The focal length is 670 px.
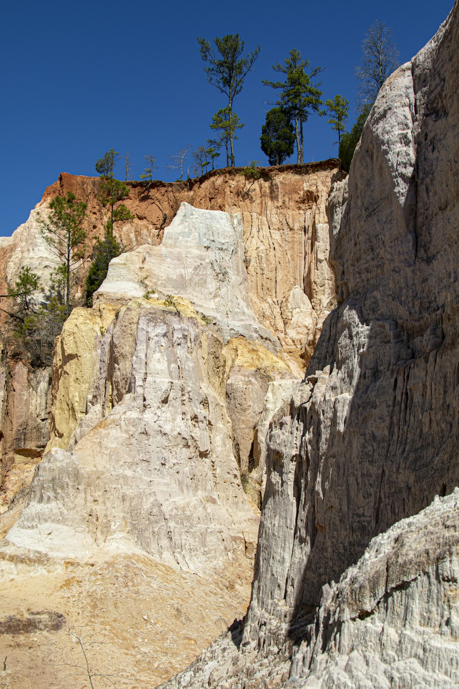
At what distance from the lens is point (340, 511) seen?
7.76 m

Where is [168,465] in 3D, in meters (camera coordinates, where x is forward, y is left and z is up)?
(17.92, 1.62, -3.24)

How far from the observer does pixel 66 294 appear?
105ft

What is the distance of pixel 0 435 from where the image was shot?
28297mm

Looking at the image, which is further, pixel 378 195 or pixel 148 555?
pixel 148 555

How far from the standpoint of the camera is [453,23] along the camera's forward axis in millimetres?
7938

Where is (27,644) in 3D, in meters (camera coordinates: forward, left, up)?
(12.02, 3.61, -5.36)

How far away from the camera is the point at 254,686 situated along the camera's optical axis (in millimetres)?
6566

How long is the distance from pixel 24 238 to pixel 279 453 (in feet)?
97.3

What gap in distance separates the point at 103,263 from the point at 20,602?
20475 mm

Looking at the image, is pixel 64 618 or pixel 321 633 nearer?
pixel 321 633

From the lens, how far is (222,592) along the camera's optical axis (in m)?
15.8

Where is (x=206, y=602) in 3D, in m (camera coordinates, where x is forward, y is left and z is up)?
(15.03, 0.52, -5.77)

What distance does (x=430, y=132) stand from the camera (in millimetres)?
8250

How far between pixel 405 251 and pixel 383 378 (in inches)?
66.6

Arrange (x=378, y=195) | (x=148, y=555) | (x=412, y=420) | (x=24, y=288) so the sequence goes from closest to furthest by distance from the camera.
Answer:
(x=412, y=420) → (x=378, y=195) → (x=148, y=555) → (x=24, y=288)

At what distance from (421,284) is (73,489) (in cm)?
1122

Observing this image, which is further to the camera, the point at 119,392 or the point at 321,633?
the point at 119,392

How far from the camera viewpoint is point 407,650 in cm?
459

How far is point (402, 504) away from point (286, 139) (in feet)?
114

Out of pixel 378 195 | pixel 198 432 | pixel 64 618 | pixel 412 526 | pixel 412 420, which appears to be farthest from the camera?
pixel 198 432

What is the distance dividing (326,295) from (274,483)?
75.4 feet

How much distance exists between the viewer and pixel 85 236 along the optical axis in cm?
3325
